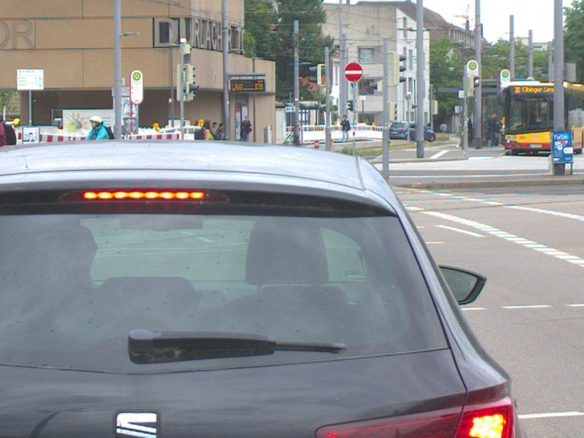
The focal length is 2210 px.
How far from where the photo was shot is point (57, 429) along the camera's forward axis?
4.17 metres

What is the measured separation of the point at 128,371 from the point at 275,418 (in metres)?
0.29

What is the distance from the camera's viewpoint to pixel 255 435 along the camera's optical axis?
424 centimetres

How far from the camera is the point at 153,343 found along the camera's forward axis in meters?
4.29

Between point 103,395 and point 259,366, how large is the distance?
1.09 feet

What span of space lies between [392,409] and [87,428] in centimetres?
58

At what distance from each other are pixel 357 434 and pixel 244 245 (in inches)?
26.5

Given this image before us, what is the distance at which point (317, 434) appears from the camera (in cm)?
423

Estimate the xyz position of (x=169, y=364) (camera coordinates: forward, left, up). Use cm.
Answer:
(433, 24, -28)

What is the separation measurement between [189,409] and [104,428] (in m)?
0.17

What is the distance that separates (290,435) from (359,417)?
0.14 meters

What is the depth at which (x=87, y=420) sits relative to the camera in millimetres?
4213

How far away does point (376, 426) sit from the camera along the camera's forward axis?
424 cm

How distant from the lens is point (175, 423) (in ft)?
13.7

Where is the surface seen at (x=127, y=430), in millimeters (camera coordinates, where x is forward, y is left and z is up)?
(4210, 312, -400)

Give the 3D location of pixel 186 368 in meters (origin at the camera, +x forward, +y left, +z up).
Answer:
(4.26, 0.20, -0.29)

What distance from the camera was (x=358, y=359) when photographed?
4.28 meters

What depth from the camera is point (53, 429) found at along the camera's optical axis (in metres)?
4.22
